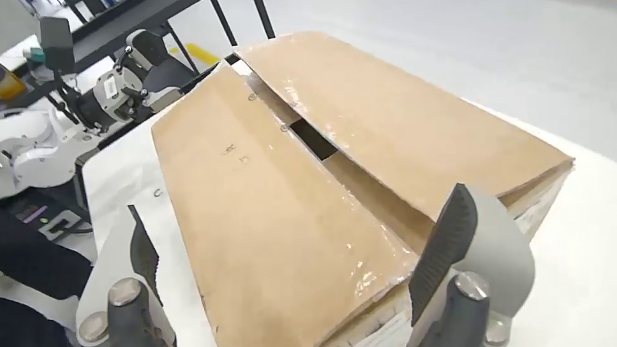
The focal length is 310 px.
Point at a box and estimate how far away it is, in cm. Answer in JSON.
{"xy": [311, 166], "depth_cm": 22.5}
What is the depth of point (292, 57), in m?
0.317
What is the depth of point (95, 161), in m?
0.682
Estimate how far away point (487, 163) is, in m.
0.181
